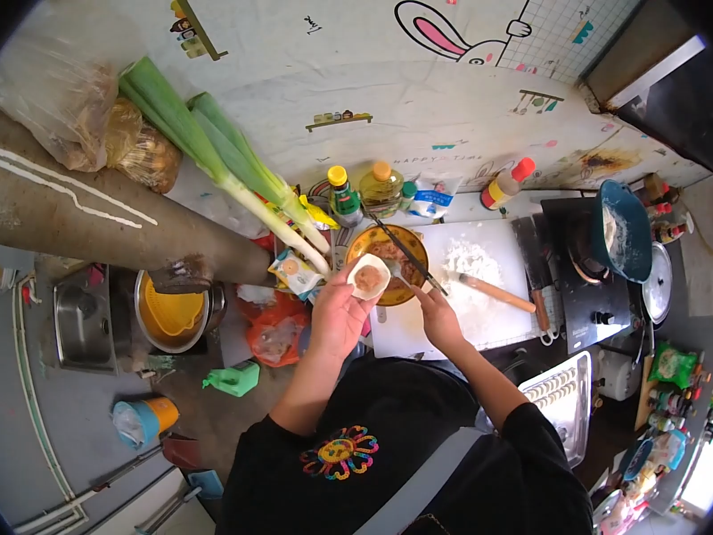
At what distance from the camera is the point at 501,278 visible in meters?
0.660

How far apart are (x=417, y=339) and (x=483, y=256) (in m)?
0.279

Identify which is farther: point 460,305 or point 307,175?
point 460,305

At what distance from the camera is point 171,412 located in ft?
4.052

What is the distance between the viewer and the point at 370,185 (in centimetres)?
53.1

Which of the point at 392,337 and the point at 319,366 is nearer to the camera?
the point at 319,366

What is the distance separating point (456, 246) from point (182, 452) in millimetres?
1946

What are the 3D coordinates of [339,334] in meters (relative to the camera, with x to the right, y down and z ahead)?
(-0.020, 0.082, 0.327)

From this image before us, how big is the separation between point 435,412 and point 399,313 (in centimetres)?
36.6

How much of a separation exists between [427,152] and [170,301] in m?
0.927

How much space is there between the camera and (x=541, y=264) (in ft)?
2.167

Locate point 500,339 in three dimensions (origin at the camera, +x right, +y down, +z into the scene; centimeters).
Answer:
(39.2, 19.1, 65.3)

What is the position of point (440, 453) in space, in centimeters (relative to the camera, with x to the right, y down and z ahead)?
(9.3, 20.1, 23.9)

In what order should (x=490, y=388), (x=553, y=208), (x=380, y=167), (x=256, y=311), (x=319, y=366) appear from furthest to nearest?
(x=256, y=311)
(x=553, y=208)
(x=380, y=167)
(x=490, y=388)
(x=319, y=366)

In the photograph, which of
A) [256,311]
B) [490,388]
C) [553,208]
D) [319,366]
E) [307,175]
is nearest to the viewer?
[319,366]

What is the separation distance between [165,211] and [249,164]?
0.141 metres

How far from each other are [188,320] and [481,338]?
89.2 cm

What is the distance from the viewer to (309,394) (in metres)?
0.317

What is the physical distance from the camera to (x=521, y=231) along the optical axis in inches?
26.56

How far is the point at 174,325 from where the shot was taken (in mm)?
744

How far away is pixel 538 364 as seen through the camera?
112.8 centimetres

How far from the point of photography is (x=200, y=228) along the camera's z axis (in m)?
0.351

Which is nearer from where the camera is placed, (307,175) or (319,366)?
(319,366)
